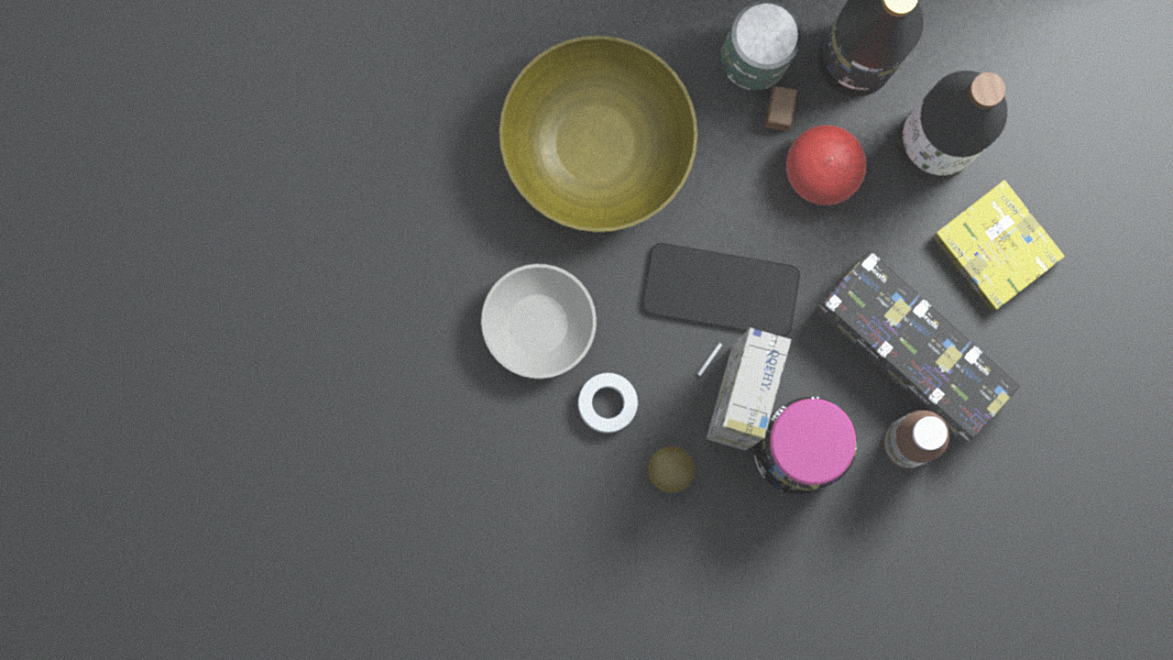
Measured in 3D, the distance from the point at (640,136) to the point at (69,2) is 0.57m.
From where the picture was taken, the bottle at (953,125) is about 2.94m away.
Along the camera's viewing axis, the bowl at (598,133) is 3.13m out.
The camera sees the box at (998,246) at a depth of 3.11m.
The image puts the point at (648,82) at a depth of 3.12m.
